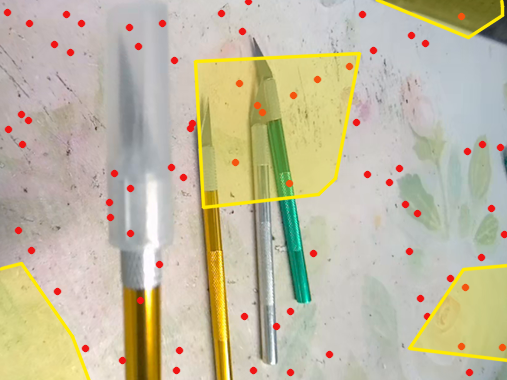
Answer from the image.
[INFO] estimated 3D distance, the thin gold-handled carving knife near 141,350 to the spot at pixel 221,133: 141 mm
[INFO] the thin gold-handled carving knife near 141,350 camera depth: 84 mm
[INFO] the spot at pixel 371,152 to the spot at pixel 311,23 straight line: 84 mm
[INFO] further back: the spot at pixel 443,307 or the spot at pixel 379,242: the spot at pixel 443,307
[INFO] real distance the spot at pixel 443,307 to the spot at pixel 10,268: 292 mm
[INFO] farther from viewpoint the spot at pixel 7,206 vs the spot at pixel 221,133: the spot at pixel 221,133
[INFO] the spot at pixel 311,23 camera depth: 258 mm
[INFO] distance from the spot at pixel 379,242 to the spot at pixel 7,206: 223 mm
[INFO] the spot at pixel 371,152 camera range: 290 mm
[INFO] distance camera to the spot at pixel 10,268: 142 mm
